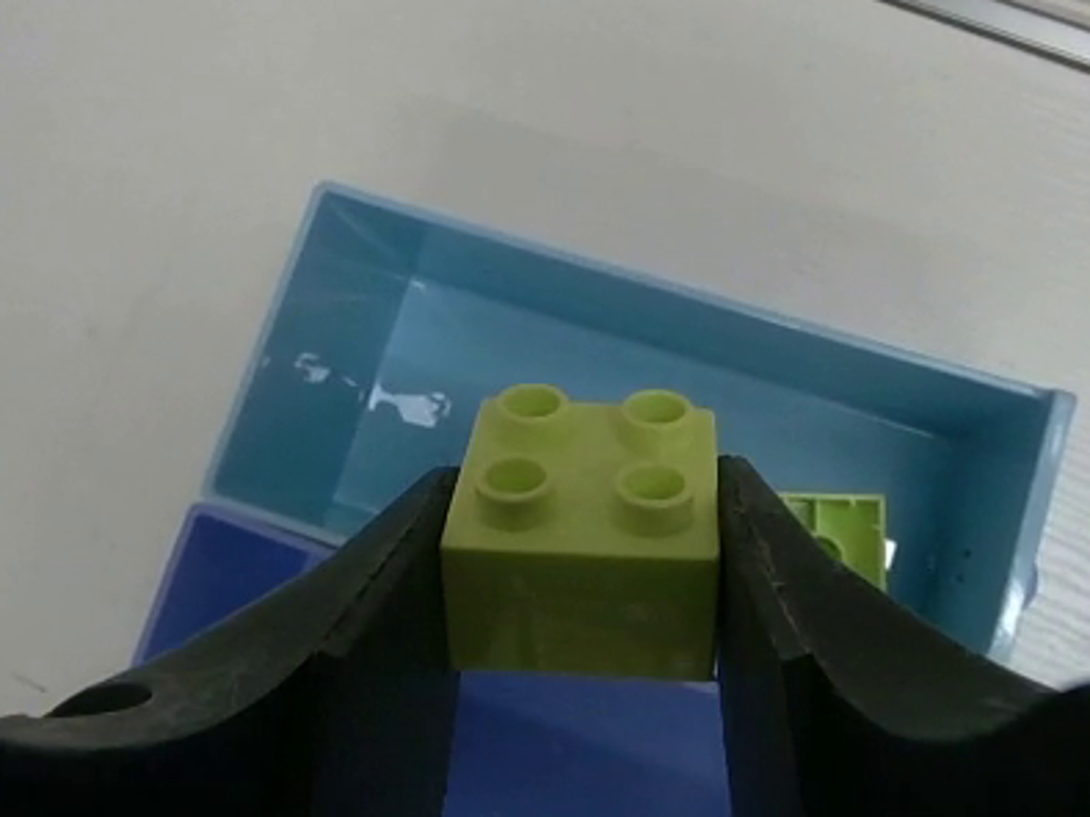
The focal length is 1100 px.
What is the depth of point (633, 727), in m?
0.279
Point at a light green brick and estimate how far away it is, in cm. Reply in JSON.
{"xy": [578, 545], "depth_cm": 12.2}
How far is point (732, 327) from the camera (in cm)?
24.4
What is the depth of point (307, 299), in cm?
24.7
